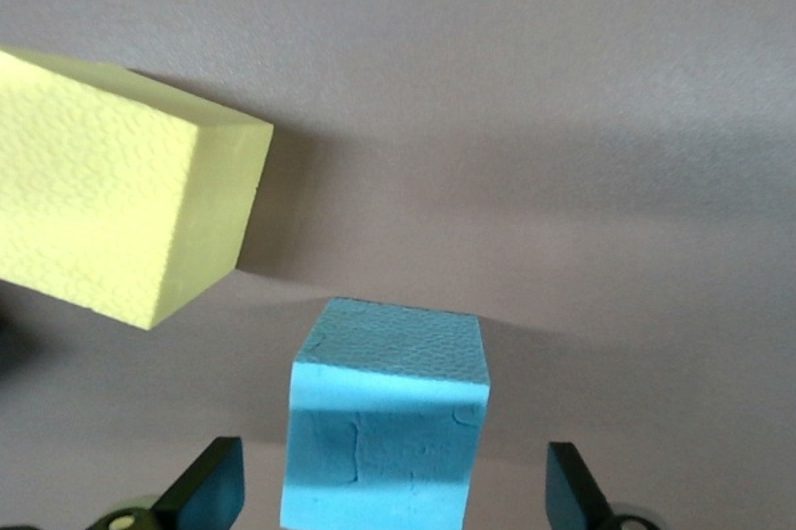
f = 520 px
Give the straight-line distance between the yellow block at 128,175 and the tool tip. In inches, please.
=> 4.5 in
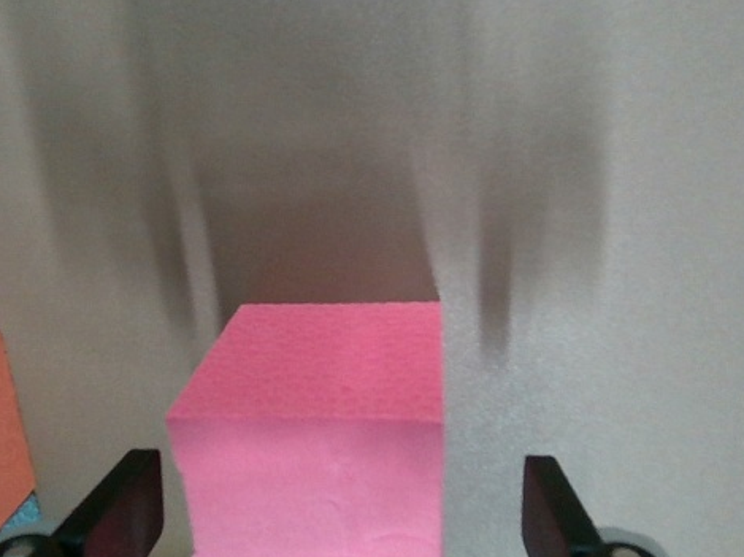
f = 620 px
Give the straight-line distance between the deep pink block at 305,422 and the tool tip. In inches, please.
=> 1.8 in
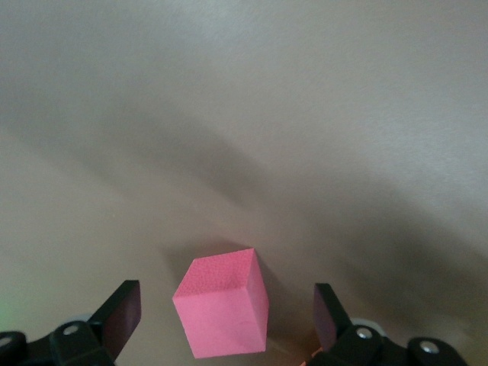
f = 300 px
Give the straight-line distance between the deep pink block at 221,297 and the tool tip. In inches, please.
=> 2.3 in
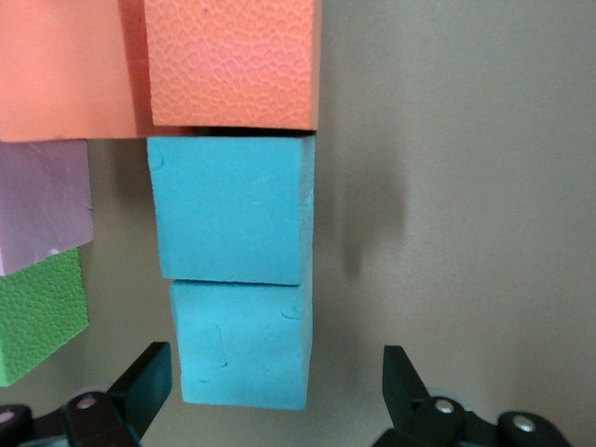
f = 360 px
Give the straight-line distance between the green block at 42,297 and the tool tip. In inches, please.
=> 5.4 in
